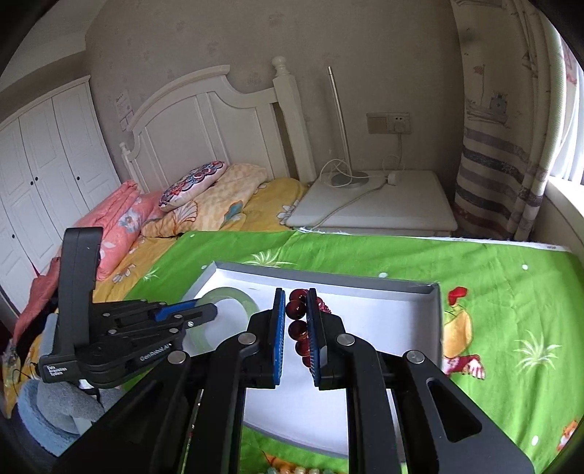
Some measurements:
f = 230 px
**is point 160,186 nearer to camera compared to point 288,77
True or false?**
false

**Give me the depth of point 384,227. Round it. Say it as you would aloud.**
fifty-eight centimetres

**How far away from the viewer does point 248,416 sit? Round it. Say it as you would aloud.**
sixteen centimetres

**Now determine: point 206,233 or point 222,88, which is farther from the camera?**
point 222,88

